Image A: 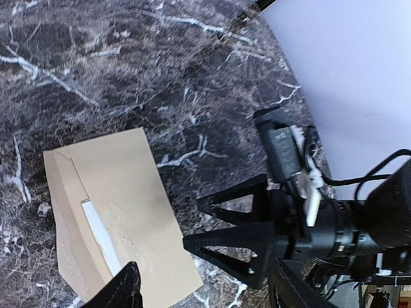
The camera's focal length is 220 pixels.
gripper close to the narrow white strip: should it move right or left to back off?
Right
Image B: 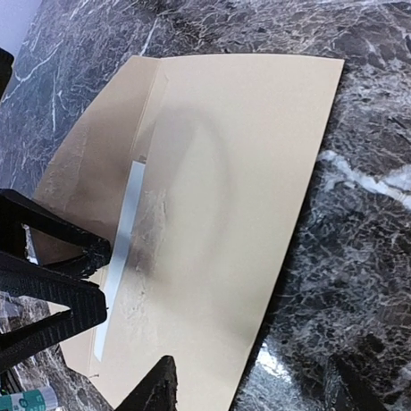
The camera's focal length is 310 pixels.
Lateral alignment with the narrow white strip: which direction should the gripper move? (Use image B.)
Left
